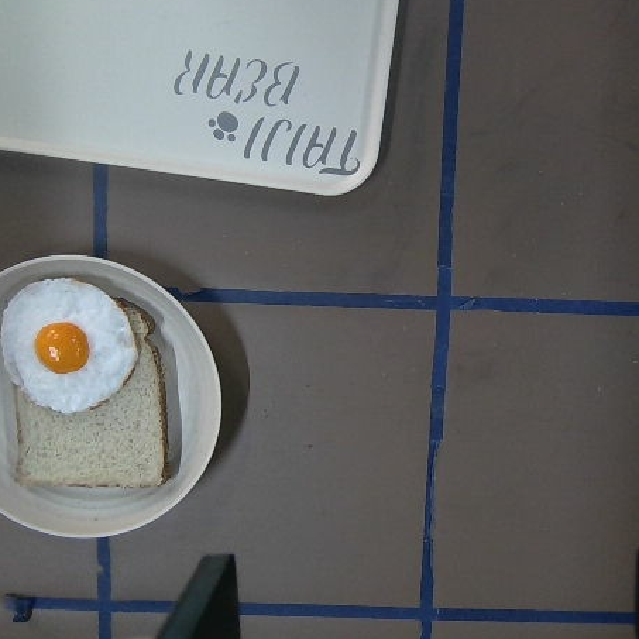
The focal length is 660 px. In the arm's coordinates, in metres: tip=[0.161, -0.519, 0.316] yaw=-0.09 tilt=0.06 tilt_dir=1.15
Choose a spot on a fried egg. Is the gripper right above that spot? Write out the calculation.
Fried egg: pixel (68, 346)
Going straight down, the gripper lands at: (394, 383)
Error right in the image ≈ -0.218 m
Error up in the image ≈ 0.036 m
Image right, in the arm's axes = (cos(yaw), sin(yaw)) = (cos(-0.09), sin(-0.09)) = (0.996, -0.090)
Image up, in the arm's axes = (-sin(yaw), cos(yaw)) = (0.090, 0.996)
Move = error right × image right + error up × image up = -0.218 × (0.996, -0.090) + 0.036 × (0.090, 0.996) = (-0.214, 0.055) m
New position = tip + move = (0.161, -0.519) + (-0.214, 0.055) = (-0.053, -0.464) m
Distance to move = √((-0.214)² + 0.055²) = 0.221 m
Lined up (within 0.02 m)? 0.221 ≥ 0.02, so no
